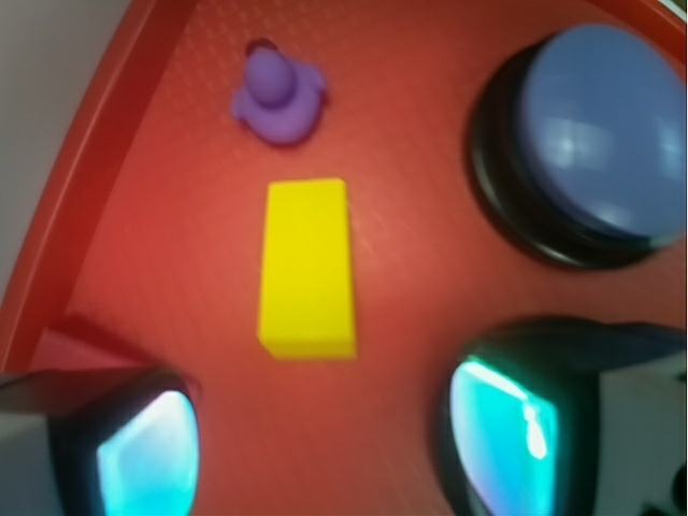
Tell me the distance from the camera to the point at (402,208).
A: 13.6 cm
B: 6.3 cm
A: 13.6 cm

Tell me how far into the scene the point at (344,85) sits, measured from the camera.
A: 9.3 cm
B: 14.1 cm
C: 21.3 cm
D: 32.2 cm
B: 14.1 cm

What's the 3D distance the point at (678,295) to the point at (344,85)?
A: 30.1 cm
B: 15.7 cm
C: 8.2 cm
B: 15.7 cm

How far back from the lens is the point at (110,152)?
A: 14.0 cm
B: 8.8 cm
A: 14.0 cm

